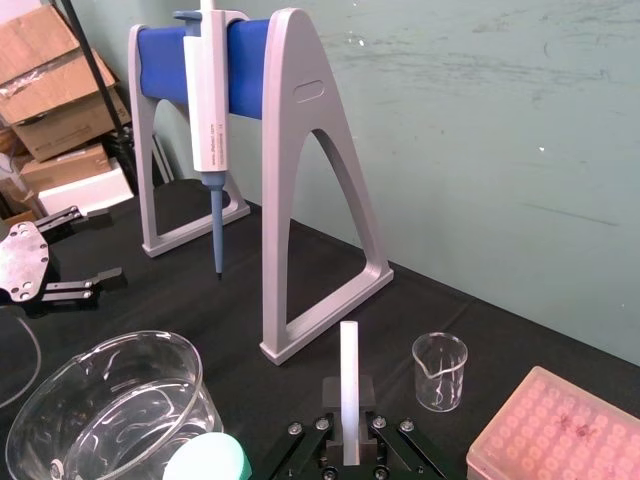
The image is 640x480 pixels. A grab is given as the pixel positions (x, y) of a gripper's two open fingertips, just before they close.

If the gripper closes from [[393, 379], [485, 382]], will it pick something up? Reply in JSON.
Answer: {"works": true}

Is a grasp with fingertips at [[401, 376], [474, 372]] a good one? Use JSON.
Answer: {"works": true}

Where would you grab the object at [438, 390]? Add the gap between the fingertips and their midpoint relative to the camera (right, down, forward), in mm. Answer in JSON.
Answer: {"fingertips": [[398, 371], [478, 382]], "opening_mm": 60, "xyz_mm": [88, 101, 305]}

